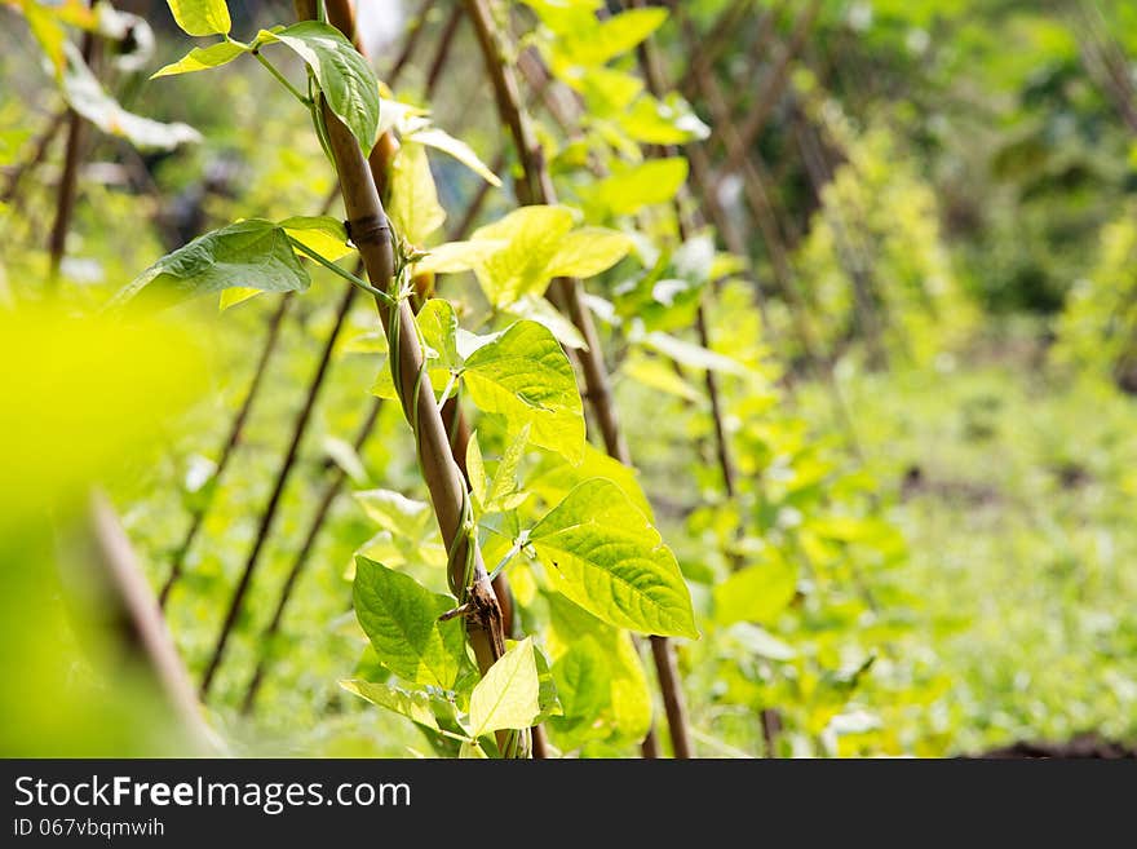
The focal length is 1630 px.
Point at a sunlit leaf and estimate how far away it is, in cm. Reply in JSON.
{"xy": [529, 387], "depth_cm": 96.3}
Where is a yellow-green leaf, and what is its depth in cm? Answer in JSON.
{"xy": [408, 626], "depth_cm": 95.2}
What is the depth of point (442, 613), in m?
0.96
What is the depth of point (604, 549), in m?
0.96
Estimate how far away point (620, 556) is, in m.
0.95
